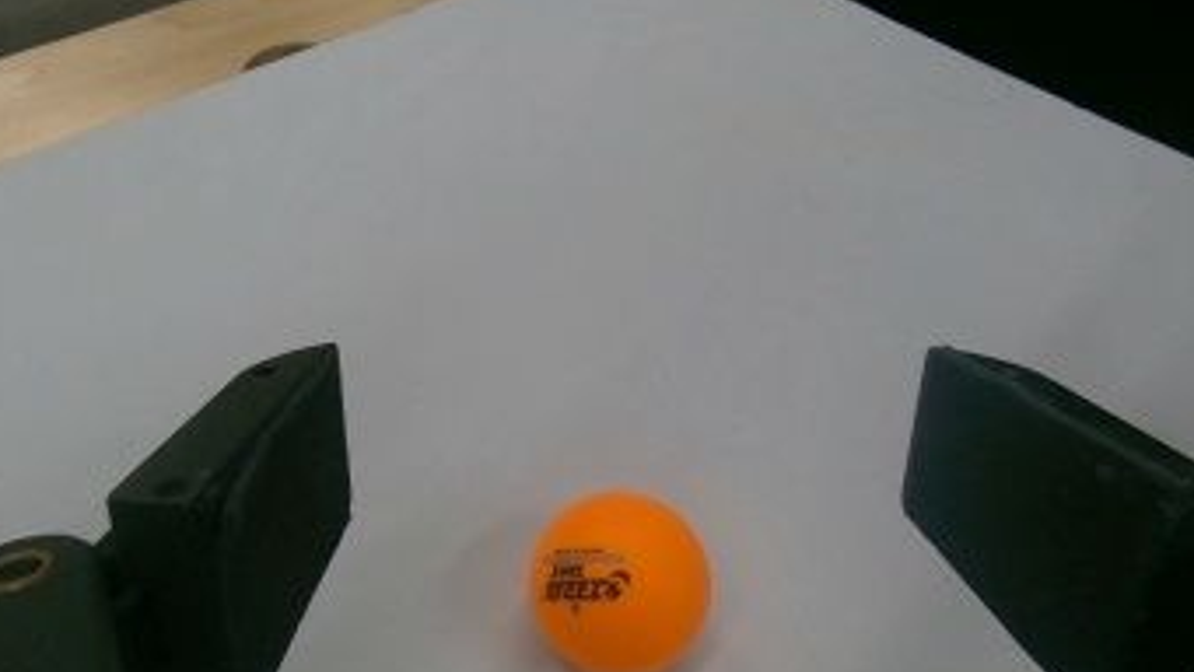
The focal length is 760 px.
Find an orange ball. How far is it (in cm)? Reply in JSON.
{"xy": [618, 565], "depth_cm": 15.3}
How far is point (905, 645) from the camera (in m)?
0.19
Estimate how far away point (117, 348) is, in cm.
21.9
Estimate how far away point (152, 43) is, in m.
0.35
